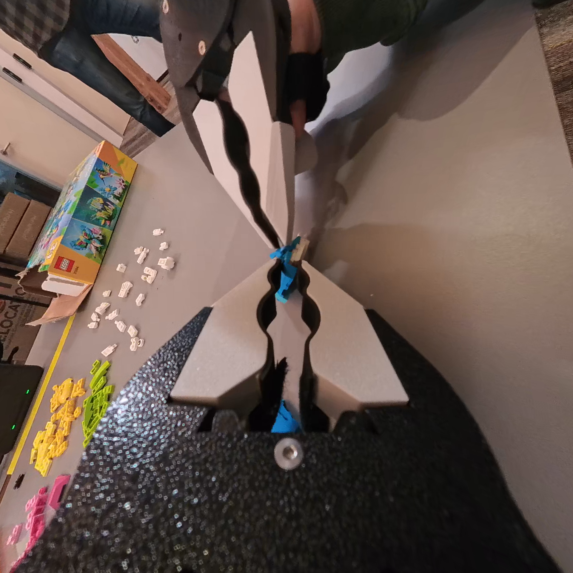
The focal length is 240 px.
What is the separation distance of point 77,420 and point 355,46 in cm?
45.6

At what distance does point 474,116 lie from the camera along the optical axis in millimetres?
141

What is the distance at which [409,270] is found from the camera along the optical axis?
134mm

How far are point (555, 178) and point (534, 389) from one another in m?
0.10

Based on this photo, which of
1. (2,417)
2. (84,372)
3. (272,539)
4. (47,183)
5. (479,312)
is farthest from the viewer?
(47,183)

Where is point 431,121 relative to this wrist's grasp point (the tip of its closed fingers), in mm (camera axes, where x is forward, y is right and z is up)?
(4, 93, 92)

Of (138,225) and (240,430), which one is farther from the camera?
(138,225)

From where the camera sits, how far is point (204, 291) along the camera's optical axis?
231 millimetres

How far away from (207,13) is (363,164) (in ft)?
0.40

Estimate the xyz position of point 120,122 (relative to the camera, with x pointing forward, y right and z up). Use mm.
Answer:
(3734, -2580, 2552)

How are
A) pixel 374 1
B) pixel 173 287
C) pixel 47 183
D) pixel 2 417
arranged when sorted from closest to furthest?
pixel 374 1
pixel 173 287
pixel 2 417
pixel 47 183

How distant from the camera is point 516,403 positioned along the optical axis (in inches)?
3.76

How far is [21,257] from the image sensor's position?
2835mm

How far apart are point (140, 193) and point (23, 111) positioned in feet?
13.91

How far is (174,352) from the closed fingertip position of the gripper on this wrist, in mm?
91

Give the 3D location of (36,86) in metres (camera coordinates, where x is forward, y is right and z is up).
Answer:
(2.928, -3.044, 2.433)

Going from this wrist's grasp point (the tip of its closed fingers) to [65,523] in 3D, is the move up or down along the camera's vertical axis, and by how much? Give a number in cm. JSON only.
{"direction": "down", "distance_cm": 5.8}

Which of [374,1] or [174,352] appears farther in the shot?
[374,1]

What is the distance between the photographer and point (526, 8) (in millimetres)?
144

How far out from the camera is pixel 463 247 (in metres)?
0.12

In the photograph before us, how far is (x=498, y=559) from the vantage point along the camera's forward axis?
38 mm

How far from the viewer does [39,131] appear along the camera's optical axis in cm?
297.7

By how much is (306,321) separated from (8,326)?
13.472ft

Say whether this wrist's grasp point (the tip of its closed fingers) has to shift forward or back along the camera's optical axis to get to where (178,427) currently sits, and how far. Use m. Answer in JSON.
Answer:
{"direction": "back", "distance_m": 0.095}

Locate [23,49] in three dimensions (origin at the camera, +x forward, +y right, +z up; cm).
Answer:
(289.4, -317.0, 285.1)

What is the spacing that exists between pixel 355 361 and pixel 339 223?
119 millimetres

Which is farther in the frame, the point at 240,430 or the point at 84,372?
the point at 84,372
